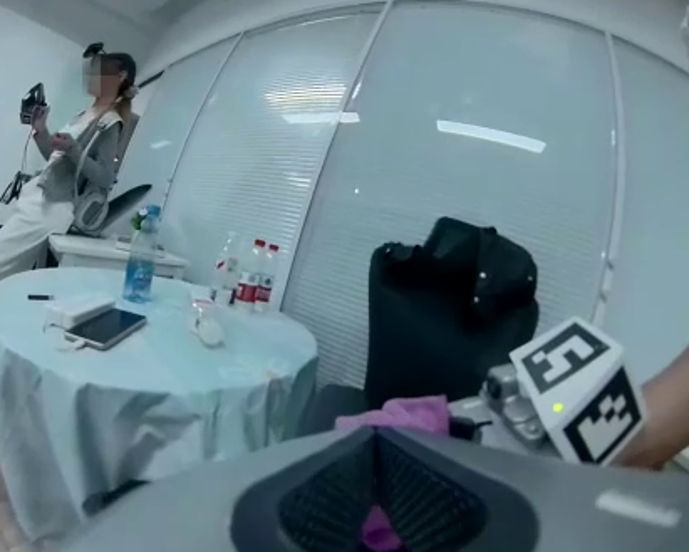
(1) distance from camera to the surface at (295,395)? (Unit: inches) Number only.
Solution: 18.0
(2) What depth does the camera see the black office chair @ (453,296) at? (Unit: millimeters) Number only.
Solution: 632
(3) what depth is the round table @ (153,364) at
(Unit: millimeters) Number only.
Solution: 306
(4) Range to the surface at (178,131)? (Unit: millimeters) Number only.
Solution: 1545
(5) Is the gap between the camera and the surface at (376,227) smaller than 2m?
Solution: Yes.
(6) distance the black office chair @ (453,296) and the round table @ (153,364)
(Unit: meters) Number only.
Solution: 0.659
